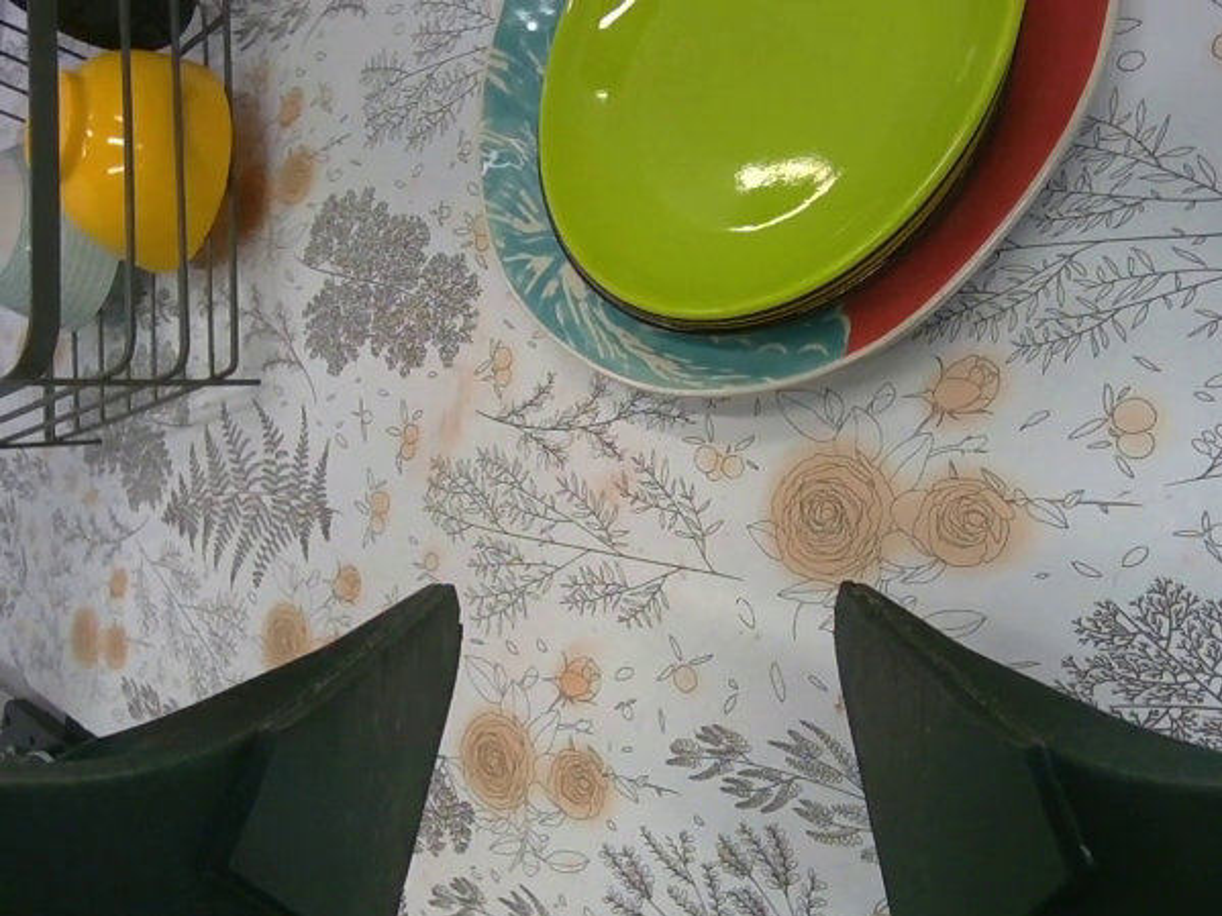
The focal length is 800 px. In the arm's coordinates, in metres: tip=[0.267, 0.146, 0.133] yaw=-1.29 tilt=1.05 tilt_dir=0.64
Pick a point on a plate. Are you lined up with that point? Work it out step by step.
Plate: at (741, 147)
Spot straight below the gripper: (853, 584)
Offset right in the picture: about -0.017 m
Offset up in the picture: about 0.127 m
Picture right, in the arm's axes = (cos(yaw), sin(yaw)) = (cos(-1.29), sin(-1.29)) = (0.277, -0.961)
Picture up, in the arm's axes = (-sin(yaw), cos(yaw)) = (0.961, 0.277)
Move = offset right * picture right + offset up * picture up = -0.017 * (0.277, -0.961) + 0.127 * (0.961, 0.277) = (0.117, 0.052) m
Target = tip + move = (0.267, 0.146) + (0.117, 0.052) = (0.384, 0.198) m
Length of the move = sqrt(0.117^2 + 0.052^2) = 0.128 m
Lined up (within 0.02 m)? 0.128 >= 0.02, so no
